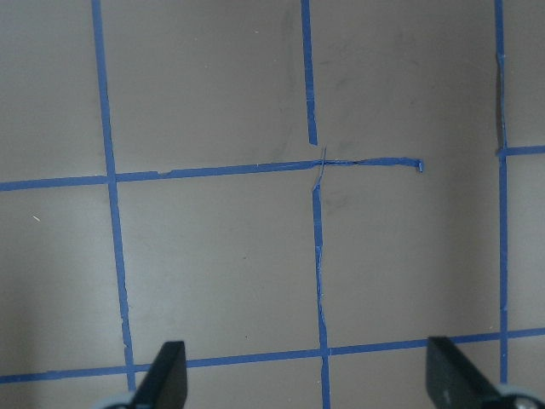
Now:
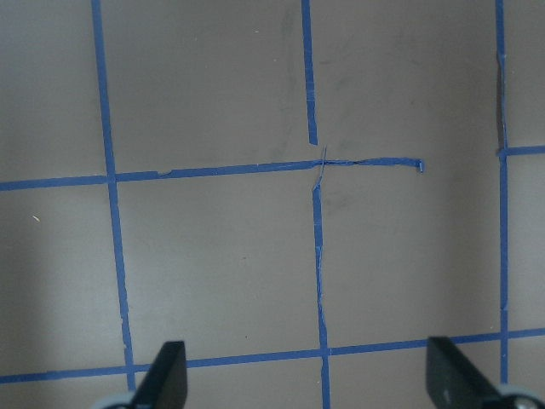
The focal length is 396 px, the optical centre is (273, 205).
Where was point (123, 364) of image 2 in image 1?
[122, 364]
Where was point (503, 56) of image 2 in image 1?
[502, 56]
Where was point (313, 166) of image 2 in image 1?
[313, 166]
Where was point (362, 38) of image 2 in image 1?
[361, 39]
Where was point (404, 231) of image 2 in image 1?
[403, 231]
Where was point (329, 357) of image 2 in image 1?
[329, 357]
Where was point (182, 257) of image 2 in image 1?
[182, 257]
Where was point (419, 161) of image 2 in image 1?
[418, 161]
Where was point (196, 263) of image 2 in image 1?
[196, 263]
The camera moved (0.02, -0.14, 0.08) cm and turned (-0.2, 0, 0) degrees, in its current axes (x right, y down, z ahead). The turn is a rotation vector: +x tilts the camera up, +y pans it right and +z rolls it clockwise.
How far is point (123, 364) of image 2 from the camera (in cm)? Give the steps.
Match in image 1: (122, 364)
Lens distortion: small
Without the rotation = (122, 364) rotated by (0.2, 0, 0) degrees = (122, 362)
Disparity in y = 362 - 364 = -2 px, too small to triangulate
Estimated depth ~ 49.8 cm
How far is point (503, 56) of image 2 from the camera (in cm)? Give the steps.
Match in image 1: (502, 56)
Lens distortion: small
Without the rotation = (502, 56) rotated by (0.2, 0, 0) degrees = (502, 54)
Disparity in y = 54 - 56 = -2 px, too small to triangulate
Estimated depth ~ 48.3 cm
